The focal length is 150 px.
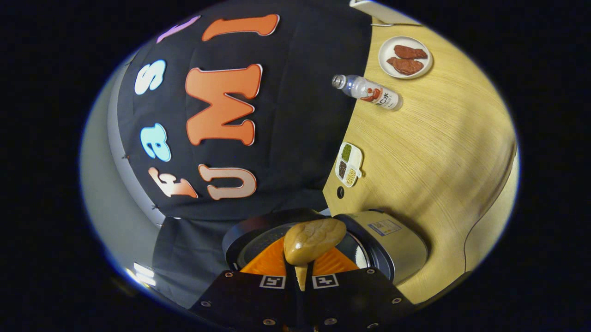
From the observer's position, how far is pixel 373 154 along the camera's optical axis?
1.407 feet

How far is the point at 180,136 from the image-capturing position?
48.7 centimetres

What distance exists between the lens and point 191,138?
506 mm

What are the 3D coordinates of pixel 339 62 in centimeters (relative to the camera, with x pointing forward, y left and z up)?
(39.8, -15.9, 45.3)

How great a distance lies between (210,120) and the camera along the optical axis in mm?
488

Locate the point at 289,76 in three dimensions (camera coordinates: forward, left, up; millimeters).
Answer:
(433, 25, 378)

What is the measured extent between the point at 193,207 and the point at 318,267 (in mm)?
974

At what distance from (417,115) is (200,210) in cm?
113.6

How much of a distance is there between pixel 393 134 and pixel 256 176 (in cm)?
62.3

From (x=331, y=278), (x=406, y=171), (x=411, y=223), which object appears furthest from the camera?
(x=406, y=171)

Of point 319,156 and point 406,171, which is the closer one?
point 406,171

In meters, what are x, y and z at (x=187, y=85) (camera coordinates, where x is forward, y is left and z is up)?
(0.359, 0.423, 0.372)

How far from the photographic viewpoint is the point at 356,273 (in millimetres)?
65

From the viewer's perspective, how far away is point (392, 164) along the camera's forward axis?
34.1cm

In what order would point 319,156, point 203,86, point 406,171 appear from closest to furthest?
point 406,171 → point 203,86 → point 319,156

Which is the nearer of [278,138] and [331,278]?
[331,278]

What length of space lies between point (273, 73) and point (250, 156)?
0.412m

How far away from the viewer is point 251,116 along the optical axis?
52.3 cm

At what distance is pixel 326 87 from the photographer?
47.7cm

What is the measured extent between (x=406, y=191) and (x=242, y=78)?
2.114ft

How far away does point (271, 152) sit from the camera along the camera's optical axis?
651 millimetres

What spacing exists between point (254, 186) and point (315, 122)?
47.1 cm

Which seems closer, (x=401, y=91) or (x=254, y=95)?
(x=401, y=91)
